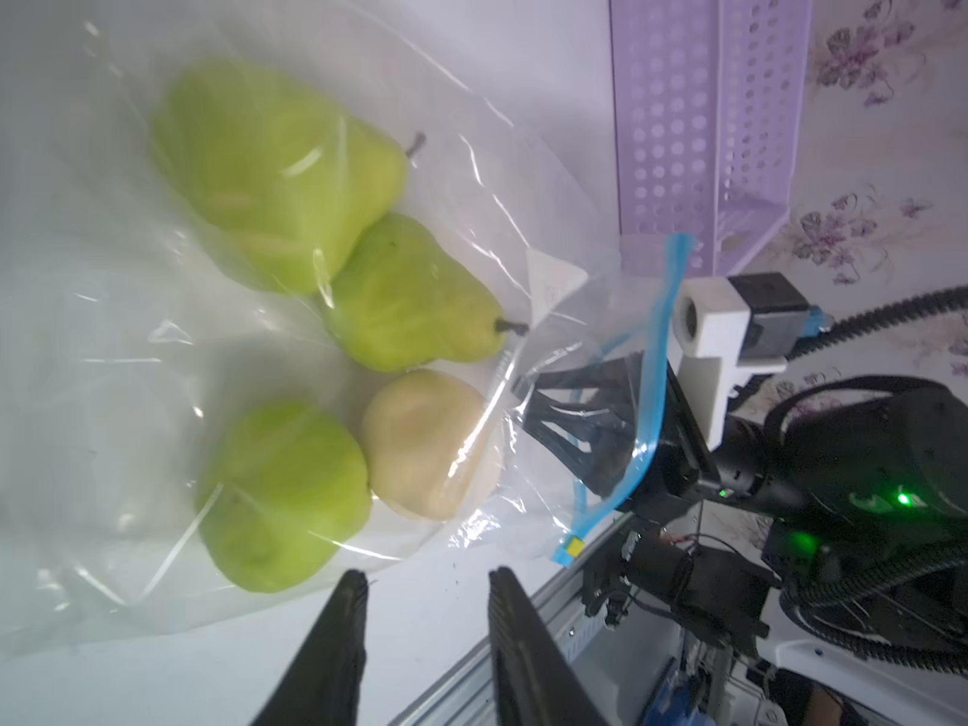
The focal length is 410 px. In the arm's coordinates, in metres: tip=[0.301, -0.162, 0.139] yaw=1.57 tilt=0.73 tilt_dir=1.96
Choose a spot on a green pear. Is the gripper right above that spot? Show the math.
Green pear: pixel (282, 490)
Spot straight below the gripper: (297, 461)
Gap right in the picture ≈ -0.008 m
Gap up in the picture ≈ -0.007 m
Picture right, in the arm's axes = (cos(yaw), sin(yaw)) = (cos(1.57), sin(1.57)) = (0.001, 1.000)
Picture up, in the arm's axes = (-sin(yaw), cos(yaw)) = (-1.000, 0.001)
Move = gap right × picture right + gap up × picture up = -0.008 × (0.001, 1.000) + (-0.007) × (-1.000, 0.001) = (0.007, -0.008) m
Target = tip + move = (0.301, -0.162) + (0.007, -0.008) = (0.308, -0.170) m
Distance to move = √(0.007² + (-0.008)²) = 0.011 m
Lined up (within 0.02 m)? 0.011 < 0.02, so yes
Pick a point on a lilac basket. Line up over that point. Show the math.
Lilac basket: pixel (710, 58)
Spot straight below the gripper: (297, 461)
Gap right in the picture ≈ 0.309 m
Gap up in the picture ≈ 0.202 m
Picture right, in the arm's axes = (cos(yaw), sin(yaw)) = (cos(1.57), sin(1.57)) = (0.001, 1.000)
Picture up, in the arm's axes = (-sin(yaw), cos(yaw)) = (-1.000, 0.001)
Move = gap right × picture right + gap up × picture up = 0.309 × (0.001, 1.000) + 0.202 × (-1.000, 0.001) = (-0.202, 0.309) m
Target = tip + move = (0.301, -0.162) + (-0.202, 0.309) = (0.099, 0.147) m
Distance to move = √((-0.202)² + 0.309²) = 0.369 m
Lined up before moving (within 0.02 m)? 0.369 ≥ 0.02, so no
